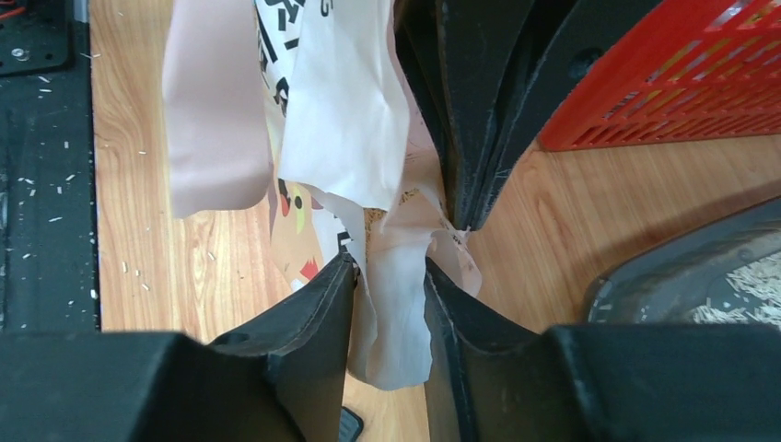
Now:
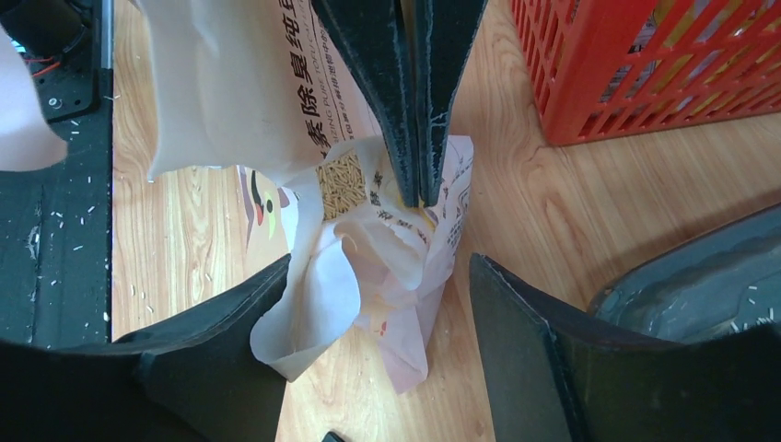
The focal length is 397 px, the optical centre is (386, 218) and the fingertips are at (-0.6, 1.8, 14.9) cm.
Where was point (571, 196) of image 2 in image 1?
[559, 196]
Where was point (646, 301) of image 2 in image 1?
[634, 290]
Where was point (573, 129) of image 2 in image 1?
[570, 138]
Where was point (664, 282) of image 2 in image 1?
[649, 274]
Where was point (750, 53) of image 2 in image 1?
[724, 92]
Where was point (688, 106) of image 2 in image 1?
[663, 128]
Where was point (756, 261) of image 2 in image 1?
[718, 260]
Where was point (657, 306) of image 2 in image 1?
[645, 294]
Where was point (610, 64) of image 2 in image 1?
[626, 88]
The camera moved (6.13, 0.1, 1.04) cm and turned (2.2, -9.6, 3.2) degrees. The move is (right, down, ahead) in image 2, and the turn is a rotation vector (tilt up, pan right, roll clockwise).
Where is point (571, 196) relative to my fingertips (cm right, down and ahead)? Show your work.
In image 1: (559, 196)
Lens distortion: small
With the camera's turn undone = (559, 196) rotated by (-2.2, 9.6, -3.2) degrees = (643, 197)
Parallax in x = 643 - 571 = 72 px
Pixels from centre = 643 - 386 = 257 px
Depth = (focal length * move right - pixels from centre * move ahead) / parallax = (397 * 6.13 - 257 * 1.04) / 72 = (2433.61 - 267.28) / 72 = 2166.33 / 72 = 30.1 cm
Right of the camera = (x - centre x) * depth / focal length = (571 - 386) * 30.1 / 397 = 14.0 cm
Down from the camera = (y - centre y) * depth / focal length = (196 - 218) * 30.1 / 397 = -1.7 cm
Offset = (right, down, depth) - fingertips = (14.0, -1.7, 30.1) - (-0.6, 1.8, 14.9) = (14.6, -3.5, 15.2) cm
Is that point where the fingertips would close? no
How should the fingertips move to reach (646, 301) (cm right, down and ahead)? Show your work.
In image 1: (634, 290)
Lens distortion: small
With the camera's turn undone = (634, 290) rotated by (-2.2, 9.6, -3.2) degrees = (746, 299)
Parallax in x = 746 - 646 = 100 px
Pixels from centre = 746 - 386 = 360 px
Depth = (focal length * move right - pixels from centre * move ahead) / parallax = (397 * 6.13 - 360 * 1.04) / 100 = (2433.61 - 374.4) / 100 = 2059.21 / 100 = 20.6 cm
Right of the camera = (x - centre x) * depth / focal length = (646 - 386) * 20.6 / 397 = 13.5 cm
Down from the camera = (y - centre y) * depth / focal length = (301 - 218) * 20.6 / 397 = 4.3 cm
Offset = (right, down, depth) - fingertips = (13.5, 4.3, 20.6) - (-0.6, 1.8, 14.9) = (14.1, 2.5, 5.7) cm
Is that point where the fingertips would close? no
